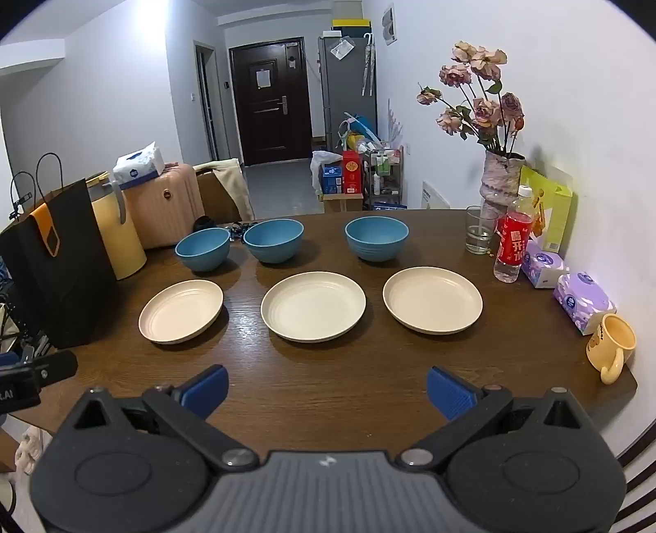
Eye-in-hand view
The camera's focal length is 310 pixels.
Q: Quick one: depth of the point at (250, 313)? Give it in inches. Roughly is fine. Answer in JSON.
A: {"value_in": 24}
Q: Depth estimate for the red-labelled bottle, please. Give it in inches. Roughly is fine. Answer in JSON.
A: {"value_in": 22}
